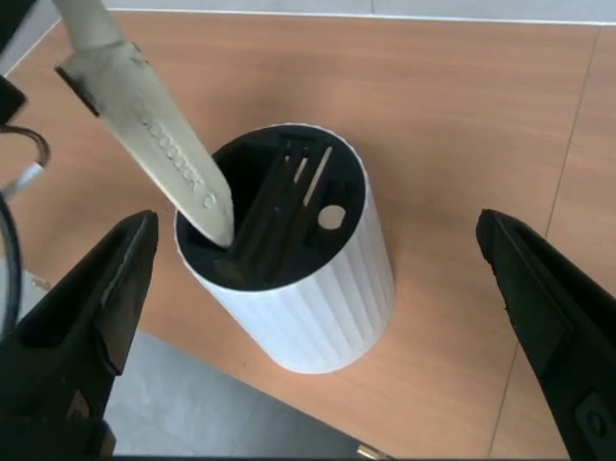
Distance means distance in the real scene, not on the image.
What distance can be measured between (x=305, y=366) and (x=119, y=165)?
499 mm

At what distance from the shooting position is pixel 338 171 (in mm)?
326

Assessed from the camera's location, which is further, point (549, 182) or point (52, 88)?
point (52, 88)

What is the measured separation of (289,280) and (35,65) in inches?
38.56

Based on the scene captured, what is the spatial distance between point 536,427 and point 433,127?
38.1 cm

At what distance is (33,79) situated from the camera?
0.948 m

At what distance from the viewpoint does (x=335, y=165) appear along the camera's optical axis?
329 mm

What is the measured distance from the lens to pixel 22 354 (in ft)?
0.248

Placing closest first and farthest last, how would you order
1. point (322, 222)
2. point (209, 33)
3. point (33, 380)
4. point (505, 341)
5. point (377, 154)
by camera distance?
point (33, 380), point (322, 222), point (505, 341), point (377, 154), point (209, 33)

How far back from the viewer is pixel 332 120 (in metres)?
0.650

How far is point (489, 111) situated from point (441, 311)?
298 mm

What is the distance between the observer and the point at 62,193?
0.719 meters

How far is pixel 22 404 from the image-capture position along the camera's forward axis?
66mm

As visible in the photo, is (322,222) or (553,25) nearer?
(322,222)

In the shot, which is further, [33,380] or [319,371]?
[319,371]

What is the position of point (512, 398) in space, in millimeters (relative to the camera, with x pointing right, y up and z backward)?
(187, -155, -400)

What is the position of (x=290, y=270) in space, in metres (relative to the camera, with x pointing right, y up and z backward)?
(-0.012, -0.028, -0.297)

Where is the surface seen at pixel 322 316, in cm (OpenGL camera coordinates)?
(1.1, -6.8, -33.9)

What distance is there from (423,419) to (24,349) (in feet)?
1.309

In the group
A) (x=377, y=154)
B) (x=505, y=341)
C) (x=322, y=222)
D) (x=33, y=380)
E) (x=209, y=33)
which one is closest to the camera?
(x=33, y=380)

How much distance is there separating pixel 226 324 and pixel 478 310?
27.8 centimetres

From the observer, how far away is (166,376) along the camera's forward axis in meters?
1.373

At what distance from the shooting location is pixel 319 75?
723mm
